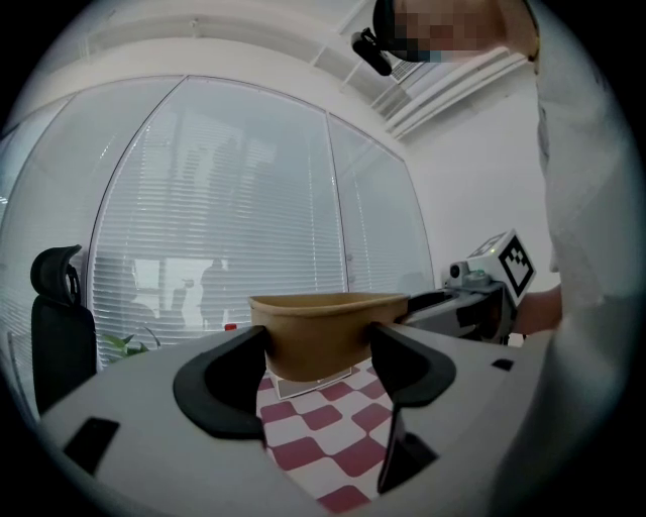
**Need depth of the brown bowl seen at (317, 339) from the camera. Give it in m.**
0.077 metres from the camera.

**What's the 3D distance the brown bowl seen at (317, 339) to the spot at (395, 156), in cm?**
About 190.6 centimetres.

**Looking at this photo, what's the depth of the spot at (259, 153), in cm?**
The depth is 61.9 centimetres.

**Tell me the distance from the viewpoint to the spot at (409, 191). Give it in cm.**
Around 134.9 centimetres.

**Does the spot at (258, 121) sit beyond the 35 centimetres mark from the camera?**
Yes.

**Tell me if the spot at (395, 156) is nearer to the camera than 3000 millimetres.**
Yes.

